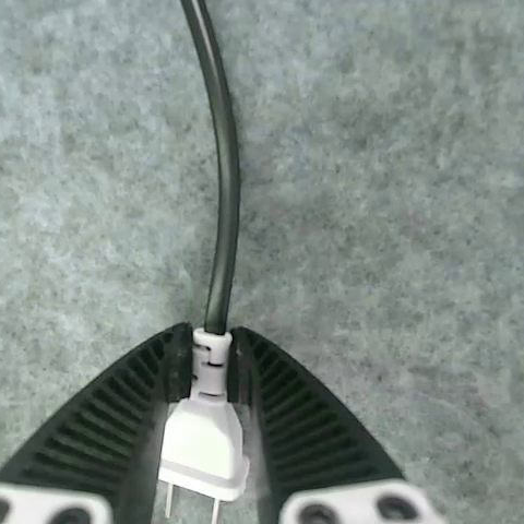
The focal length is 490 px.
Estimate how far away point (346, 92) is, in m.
0.114
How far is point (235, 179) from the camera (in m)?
0.114
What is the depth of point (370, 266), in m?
0.121
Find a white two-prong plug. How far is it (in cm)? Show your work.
Location: (204, 461)
Edge pixels: (200, 493), (222, 335)
Size in pixels = √((222 − 200)² + (493 − 335)²) = 160 px
Actual size ≈ 4.0 cm
Distance = focal length × actual size ÷ size in pixels = 490 × 4.0 ÷ 160 = 12.2 cm
